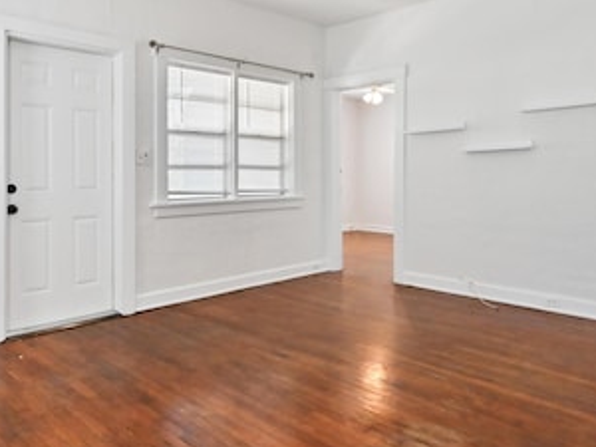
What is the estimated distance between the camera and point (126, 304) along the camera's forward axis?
4.29 metres

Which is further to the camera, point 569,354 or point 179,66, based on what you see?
point 179,66

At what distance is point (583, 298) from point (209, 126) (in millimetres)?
3551

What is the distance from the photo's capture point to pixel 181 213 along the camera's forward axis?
184 inches

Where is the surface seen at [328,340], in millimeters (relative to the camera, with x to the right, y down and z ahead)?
(204, 807, 3718)

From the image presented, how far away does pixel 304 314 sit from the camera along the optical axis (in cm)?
435

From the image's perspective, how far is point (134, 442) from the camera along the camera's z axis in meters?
2.32

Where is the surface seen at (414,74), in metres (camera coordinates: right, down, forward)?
(1.17, -1.53, 5.20)

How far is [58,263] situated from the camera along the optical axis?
3.95 metres

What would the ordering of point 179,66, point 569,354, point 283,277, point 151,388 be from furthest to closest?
1. point 283,277
2. point 179,66
3. point 569,354
4. point 151,388

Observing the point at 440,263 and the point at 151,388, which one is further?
the point at 440,263

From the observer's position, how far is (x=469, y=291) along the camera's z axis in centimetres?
496

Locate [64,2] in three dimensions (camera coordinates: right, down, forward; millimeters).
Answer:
(-1785, -1685, 3738)

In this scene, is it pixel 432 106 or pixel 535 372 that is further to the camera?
pixel 432 106

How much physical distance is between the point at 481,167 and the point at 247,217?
2.31 metres

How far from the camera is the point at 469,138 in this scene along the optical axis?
4858 millimetres

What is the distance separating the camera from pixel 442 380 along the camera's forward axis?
305 centimetres

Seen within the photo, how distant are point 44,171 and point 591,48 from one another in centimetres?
439

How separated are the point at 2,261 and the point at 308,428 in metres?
2.46

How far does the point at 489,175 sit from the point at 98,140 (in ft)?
11.3

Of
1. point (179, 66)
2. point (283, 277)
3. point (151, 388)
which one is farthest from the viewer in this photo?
point (283, 277)

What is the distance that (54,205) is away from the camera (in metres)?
3.89

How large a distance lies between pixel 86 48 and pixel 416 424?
349cm
